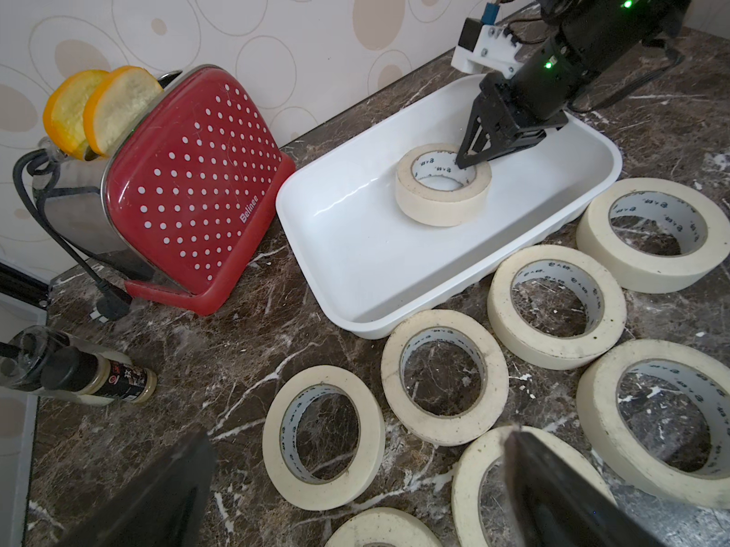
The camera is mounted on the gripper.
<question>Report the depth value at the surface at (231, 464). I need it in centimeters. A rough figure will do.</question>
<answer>Approximately 32 centimeters.</answer>
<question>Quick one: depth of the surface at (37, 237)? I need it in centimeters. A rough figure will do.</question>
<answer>Approximately 50 centimeters.</answer>
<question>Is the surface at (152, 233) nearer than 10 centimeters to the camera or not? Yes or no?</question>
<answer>No.</answer>
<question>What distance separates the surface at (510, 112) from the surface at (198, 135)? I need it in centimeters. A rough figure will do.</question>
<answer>Approximately 33 centimeters.</answer>
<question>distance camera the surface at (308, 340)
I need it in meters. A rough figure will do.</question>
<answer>Approximately 0.37 meters.</answer>
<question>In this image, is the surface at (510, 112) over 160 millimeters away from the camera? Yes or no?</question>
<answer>Yes.</answer>
